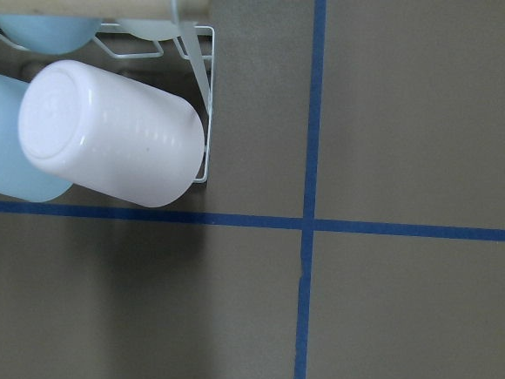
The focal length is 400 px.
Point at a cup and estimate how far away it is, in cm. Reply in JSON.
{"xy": [99, 130], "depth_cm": 19.2}
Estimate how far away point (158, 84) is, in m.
0.35
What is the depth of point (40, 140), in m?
0.19
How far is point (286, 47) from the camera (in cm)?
35.1
